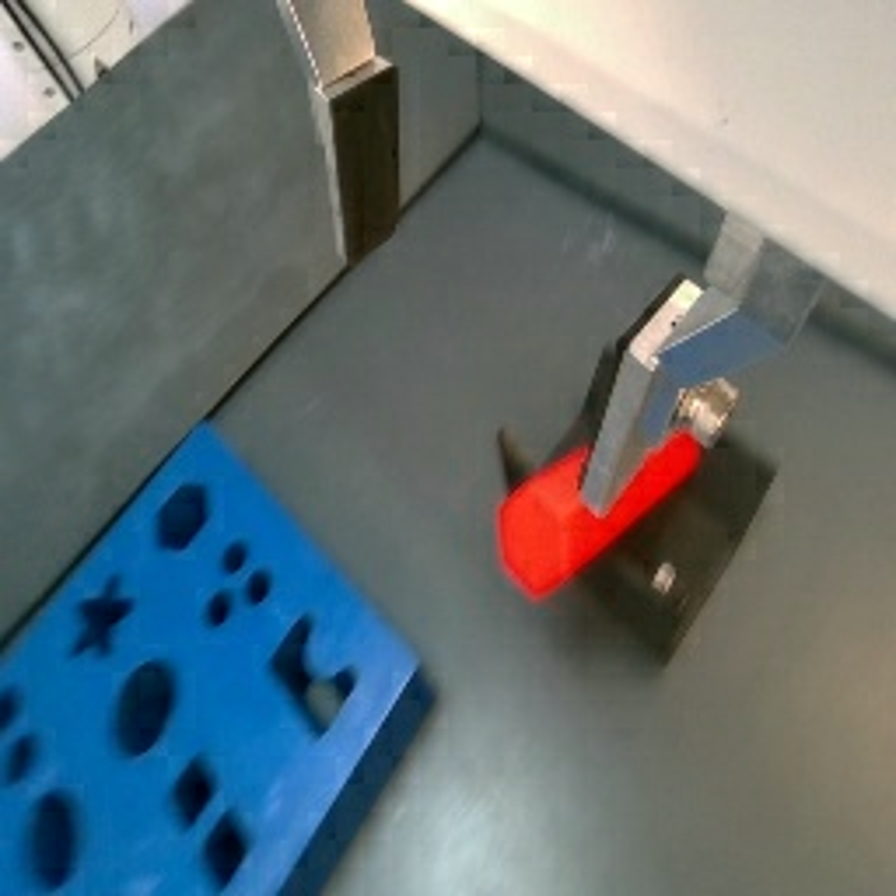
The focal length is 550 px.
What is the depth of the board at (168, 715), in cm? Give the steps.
Actual size ≈ 24.1 cm
Endpoints: (44, 609), (337, 859)
Size in pixels = √((337 - 44)² + (859 - 609)²) = 385 px
Distance = focal length · actual size / size in pixels = 550 · 24.1 / 385 = 34.4 cm
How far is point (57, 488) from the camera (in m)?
0.44
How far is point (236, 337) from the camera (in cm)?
48.2
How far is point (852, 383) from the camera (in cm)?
36.1
